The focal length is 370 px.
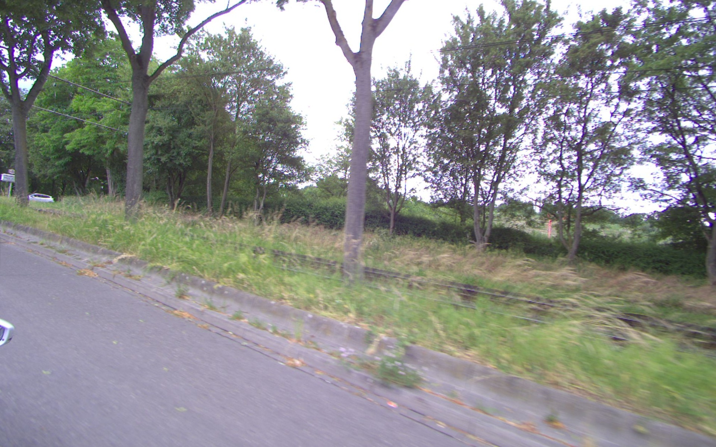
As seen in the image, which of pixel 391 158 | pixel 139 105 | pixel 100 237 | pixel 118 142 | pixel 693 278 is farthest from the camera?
pixel 118 142

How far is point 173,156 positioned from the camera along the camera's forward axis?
2703 cm

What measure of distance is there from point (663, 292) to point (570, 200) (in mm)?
6076

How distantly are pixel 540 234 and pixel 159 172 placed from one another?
2679cm

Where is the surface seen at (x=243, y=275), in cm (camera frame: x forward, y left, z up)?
(571, 181, -63)

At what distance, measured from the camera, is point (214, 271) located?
6779 mm

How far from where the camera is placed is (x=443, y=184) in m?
20.0

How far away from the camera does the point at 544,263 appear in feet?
53.0

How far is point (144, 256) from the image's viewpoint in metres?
7.47

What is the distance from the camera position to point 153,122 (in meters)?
26.8

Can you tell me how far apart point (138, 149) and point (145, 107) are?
119cm

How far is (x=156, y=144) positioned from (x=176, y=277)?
77.4 feet

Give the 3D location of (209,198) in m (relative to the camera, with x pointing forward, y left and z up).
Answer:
(26.46, 10.77, 2.40)

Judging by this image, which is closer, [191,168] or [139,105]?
[139,105]

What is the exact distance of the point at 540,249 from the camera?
18.8 meters

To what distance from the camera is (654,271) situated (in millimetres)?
16168

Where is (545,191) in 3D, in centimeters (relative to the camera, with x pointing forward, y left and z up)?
(2118, -1068, 232)

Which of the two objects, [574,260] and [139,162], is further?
[574,260]

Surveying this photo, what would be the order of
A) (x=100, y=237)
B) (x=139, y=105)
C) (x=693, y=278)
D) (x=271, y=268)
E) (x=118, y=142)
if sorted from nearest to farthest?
(x=271, y=268)
(x=100, y=237)
(x=139, y=105)
(x=693, y=278)
(x=118, y=142)

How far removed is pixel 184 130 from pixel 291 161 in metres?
8.89

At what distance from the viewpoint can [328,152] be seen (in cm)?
3149

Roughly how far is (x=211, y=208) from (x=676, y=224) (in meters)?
26.6

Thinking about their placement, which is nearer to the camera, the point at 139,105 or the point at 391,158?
the point at 139,105
